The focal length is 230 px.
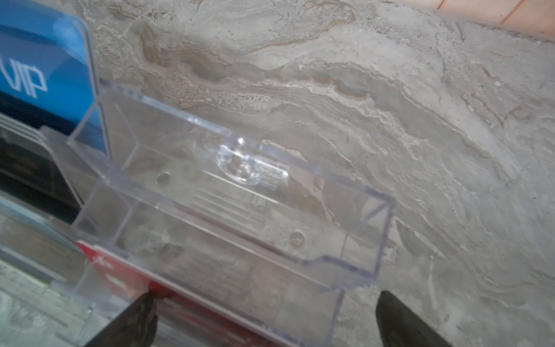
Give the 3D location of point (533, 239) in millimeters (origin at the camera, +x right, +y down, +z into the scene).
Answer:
(181, 44, 173)

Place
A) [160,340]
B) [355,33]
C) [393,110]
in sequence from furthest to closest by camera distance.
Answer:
1. [355,33]
2. [393,110]
3. [160,340]

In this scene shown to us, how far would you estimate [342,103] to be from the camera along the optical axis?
0.653 feet

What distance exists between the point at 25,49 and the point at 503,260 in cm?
27.7

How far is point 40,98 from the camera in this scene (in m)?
0.08

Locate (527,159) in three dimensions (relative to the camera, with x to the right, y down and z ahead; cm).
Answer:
(20.0, -1.0, 19.4)

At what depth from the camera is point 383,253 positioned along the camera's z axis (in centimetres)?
15.9

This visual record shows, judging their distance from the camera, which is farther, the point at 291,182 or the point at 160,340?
the point at 291,182

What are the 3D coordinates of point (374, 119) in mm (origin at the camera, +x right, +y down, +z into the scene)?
(81, -43, 196)

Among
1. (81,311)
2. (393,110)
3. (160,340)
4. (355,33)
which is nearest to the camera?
(160,340)

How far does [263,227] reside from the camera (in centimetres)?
15.9

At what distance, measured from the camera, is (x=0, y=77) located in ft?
0.26

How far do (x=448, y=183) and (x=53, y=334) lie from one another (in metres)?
0.28

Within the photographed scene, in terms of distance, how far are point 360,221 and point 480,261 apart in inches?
3.32

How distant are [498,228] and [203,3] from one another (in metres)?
0.31

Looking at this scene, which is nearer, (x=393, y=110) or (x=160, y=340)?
(x=160, y=340)

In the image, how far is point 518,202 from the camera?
0.18 meters

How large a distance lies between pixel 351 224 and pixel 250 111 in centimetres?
11.4

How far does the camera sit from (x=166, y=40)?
208 millimetres

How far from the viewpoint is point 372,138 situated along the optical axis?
7.48 inches

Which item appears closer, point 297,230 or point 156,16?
point 297,230

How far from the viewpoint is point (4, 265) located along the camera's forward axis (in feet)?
0.46

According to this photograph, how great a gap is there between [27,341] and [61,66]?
15.8cm
